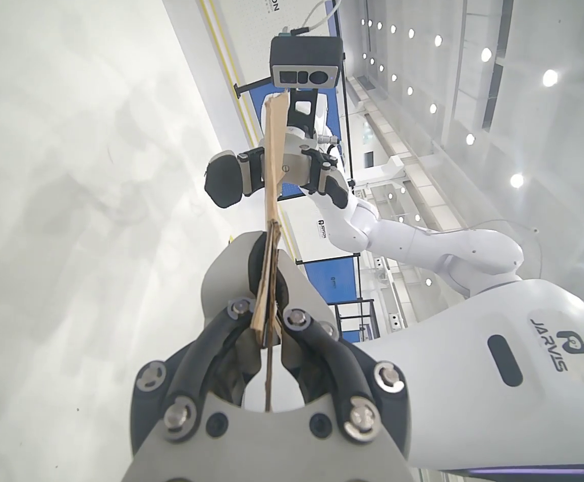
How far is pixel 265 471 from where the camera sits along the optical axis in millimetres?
48

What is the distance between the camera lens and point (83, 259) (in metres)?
0.219

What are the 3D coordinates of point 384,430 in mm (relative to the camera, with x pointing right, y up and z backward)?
(22, -45, -56)

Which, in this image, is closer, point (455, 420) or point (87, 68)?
point (87, 68)

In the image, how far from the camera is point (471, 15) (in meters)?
3.961

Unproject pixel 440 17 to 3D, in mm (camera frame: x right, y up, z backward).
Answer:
(2695, 4056, -4436)

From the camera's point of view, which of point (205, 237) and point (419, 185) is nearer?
point (205, 237)

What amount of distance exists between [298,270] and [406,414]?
0.068m

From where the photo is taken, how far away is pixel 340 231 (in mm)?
556

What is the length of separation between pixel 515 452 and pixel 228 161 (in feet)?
1.579

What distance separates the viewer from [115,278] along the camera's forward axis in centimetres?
25.3

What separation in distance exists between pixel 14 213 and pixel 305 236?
4.159 meters

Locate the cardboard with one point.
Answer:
(272,184)

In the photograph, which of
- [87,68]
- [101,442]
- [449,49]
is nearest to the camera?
[101,442]

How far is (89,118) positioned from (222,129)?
7.223 ft

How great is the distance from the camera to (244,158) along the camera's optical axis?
0.858ft

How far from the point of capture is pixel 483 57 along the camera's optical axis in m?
3.985

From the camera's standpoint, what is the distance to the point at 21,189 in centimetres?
17.3
